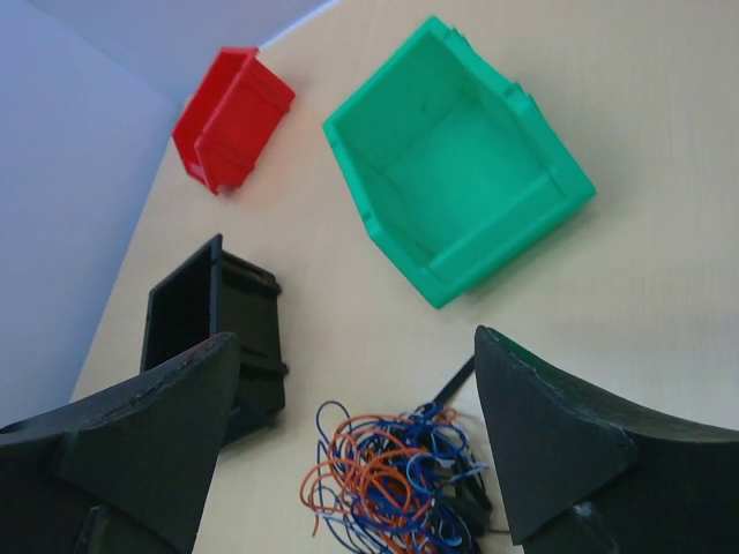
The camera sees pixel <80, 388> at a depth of 0.702 metres.
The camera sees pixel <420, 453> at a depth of 0.271 metres.
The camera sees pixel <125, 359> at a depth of 0.638 metres.
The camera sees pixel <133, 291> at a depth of 0.707 metres.
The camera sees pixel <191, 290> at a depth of 0.461 metres.
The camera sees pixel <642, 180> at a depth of 0.274 metres.
